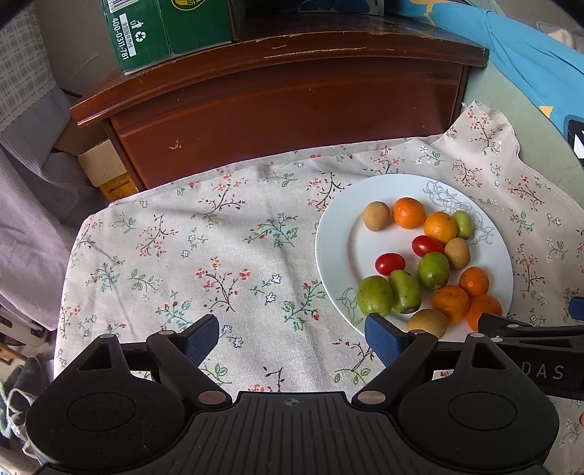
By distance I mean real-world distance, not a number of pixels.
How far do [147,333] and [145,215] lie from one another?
6.05 inches

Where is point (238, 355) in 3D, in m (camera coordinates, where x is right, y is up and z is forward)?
(-0.044, -0.083, 0.205)

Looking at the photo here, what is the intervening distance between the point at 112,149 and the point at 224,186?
0.242 m

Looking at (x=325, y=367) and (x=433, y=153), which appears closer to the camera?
(x=325, y=367)

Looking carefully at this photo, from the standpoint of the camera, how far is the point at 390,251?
0.244 meters

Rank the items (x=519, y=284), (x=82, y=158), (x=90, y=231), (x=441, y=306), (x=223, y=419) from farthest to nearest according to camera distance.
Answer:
(x=82, y=158)
(x=90, y=231)
(x=519, y=284)
(x=441, y=306)
(x=223, y=419)

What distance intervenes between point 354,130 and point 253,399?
32.3cm

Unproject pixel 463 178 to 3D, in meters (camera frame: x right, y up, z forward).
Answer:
(0.225, 0.097, 0.300)

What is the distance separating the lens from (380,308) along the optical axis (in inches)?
7.31

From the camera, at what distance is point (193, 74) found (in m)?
0.196

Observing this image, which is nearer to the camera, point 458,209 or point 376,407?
point 376,407

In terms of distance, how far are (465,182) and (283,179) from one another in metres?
0.236

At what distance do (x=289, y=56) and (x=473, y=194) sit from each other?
26.9 centimetres

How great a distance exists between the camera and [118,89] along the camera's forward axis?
181mm

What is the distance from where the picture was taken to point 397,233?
0.833 ft

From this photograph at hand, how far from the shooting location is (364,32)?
19.1cm

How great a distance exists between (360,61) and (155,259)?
305mm

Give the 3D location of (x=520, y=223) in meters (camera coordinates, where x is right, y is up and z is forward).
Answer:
(0.282, 0.036, 0.249)

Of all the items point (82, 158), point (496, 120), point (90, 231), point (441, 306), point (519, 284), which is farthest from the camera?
point (82, 158)

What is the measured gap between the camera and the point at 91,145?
14.72 inches

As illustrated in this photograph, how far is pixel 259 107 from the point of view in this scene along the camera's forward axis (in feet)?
0.845

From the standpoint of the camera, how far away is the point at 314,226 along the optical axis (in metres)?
0.271
